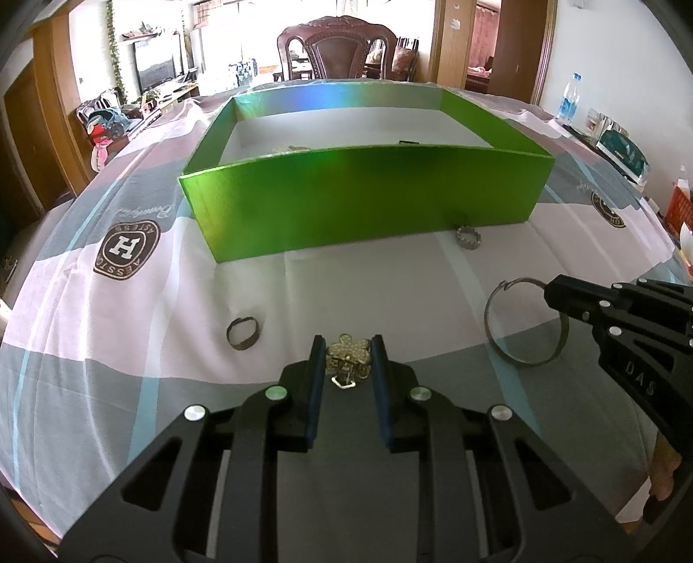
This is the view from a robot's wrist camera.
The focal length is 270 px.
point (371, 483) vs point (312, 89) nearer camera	point (371, 483)
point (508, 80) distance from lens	199.4 centimetres
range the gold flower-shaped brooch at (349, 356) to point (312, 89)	29.7 centimetres
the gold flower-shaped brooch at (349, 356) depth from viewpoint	11.4 centimetres
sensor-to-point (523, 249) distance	19.3 centimetres
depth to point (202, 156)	15.3 centimetres
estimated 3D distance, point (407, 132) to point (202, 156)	27.1 centimetres
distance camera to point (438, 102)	29.1 centimetres
